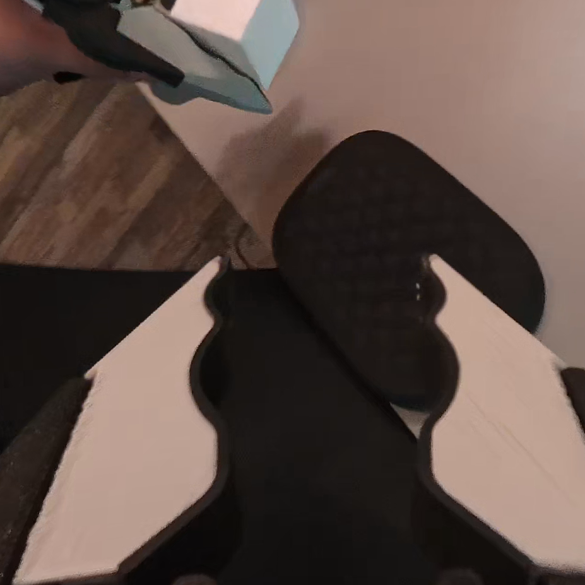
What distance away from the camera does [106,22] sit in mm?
280

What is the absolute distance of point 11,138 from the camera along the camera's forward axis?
2.36m

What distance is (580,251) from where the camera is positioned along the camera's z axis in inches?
10.59

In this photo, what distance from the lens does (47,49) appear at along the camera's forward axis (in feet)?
1.00

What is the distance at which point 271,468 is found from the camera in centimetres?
25.0

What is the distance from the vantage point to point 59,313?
261mm

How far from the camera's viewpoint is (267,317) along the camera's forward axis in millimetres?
345

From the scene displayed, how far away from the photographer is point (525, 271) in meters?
0.27

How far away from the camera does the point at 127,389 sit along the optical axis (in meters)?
0.09
